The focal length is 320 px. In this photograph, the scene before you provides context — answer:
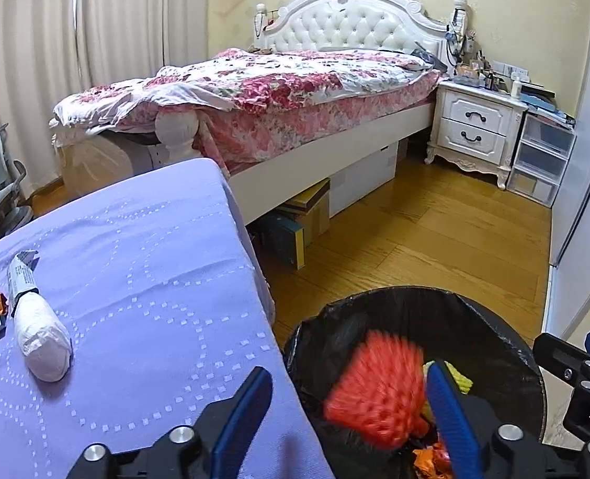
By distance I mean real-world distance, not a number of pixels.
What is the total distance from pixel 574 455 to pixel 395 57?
1.784m

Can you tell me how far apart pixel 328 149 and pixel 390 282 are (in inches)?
19.87

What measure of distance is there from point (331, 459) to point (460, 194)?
161.5 cm

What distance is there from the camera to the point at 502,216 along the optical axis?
136.3cm

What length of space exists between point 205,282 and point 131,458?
5.64 inches

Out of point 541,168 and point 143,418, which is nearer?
point 143,418

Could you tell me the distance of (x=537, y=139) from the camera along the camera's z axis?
137.8 cm

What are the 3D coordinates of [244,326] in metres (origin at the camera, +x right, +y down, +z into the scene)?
(-0.029, 0.047, 0.171)

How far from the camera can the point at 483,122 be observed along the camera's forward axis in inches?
59.05

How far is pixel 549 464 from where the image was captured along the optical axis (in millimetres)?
46

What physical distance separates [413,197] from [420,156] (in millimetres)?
583

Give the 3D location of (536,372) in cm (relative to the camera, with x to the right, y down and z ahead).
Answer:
(24.6, 13.0, 23.8)

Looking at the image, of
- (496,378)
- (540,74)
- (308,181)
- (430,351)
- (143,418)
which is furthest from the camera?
(540,74)

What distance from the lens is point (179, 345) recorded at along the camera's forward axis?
0.164 metres

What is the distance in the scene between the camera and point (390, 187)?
1.584m

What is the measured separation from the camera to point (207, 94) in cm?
59.6

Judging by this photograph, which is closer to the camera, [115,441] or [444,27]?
[115,441]

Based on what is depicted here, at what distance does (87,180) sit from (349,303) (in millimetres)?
1611

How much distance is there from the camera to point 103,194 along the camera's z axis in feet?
1.173

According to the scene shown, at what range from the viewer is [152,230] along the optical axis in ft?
0.876

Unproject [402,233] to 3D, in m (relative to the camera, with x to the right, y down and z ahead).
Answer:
(0.432, -0.032, 1.253)

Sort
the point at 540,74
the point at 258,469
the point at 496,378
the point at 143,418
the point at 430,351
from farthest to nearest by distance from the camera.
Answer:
the point at 540,74 → the point at 430,351 → the point at 496,378 → the point at 143,418 → the point at 258,469

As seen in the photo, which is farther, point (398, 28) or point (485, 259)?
point (398, 28)
